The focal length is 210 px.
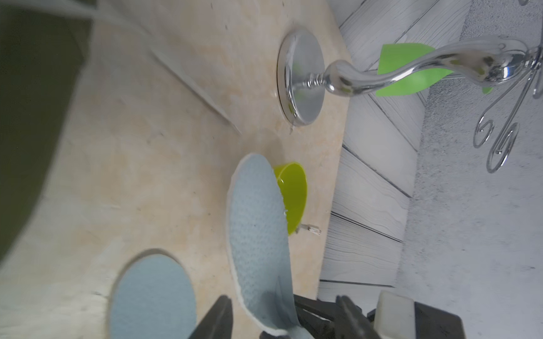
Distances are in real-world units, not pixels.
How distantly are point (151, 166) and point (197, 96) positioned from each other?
84 millimetres

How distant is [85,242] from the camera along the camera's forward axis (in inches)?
6.54

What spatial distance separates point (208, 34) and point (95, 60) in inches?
4.52

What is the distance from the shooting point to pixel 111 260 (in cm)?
18.2

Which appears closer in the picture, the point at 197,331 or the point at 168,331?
the point at 197,331

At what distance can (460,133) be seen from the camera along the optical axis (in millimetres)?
575

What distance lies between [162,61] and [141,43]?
1.9 centimetres

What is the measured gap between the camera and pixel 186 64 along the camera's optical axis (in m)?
0.218

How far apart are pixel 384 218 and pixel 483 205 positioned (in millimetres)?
239

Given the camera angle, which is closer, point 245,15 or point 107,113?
point 107,113

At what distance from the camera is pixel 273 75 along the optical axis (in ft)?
1.111

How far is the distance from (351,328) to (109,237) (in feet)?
0.654

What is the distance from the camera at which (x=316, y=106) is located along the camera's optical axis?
423 millimetres

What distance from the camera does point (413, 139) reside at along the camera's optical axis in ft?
2.068

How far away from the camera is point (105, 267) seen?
17.9 cm

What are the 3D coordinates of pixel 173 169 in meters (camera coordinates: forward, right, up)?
(0.220, -0.101, -0.001)

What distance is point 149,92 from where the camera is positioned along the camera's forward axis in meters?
0.192

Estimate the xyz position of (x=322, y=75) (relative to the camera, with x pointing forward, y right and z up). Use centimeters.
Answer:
(36.9, 8.8, 15.0)

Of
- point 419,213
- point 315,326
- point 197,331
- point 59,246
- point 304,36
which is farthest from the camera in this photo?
point 419,213

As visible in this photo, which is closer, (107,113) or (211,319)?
(211,319)

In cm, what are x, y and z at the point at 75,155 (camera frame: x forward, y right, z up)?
(15.7, -14.3, 0.9)

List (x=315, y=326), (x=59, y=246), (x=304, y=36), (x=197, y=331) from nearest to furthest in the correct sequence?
(x=197, y=331) → (x=59, y=246) → (x=315, y=326) → (x=304, y=36)

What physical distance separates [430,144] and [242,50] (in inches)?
24.06
